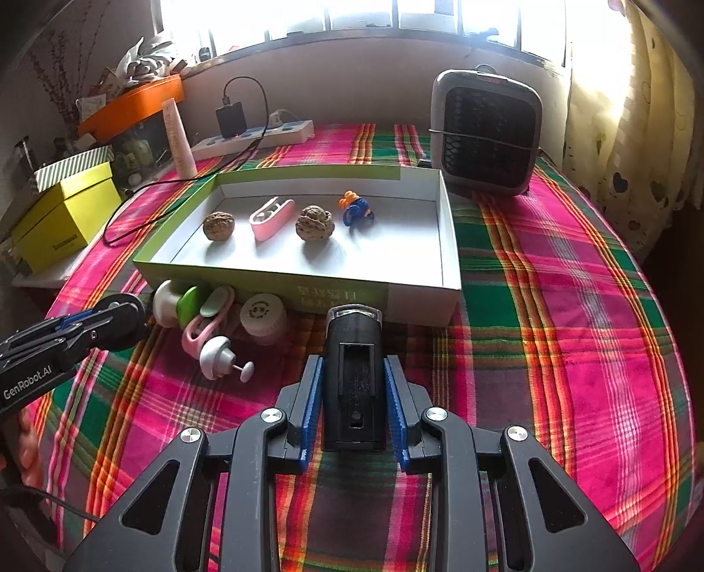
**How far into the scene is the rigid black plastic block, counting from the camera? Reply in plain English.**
The estimated depth of the rigid black plastic block from the camera is 0.105 metres.

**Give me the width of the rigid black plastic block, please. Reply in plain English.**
The rigid black plastic block measures 0.024 metres across.

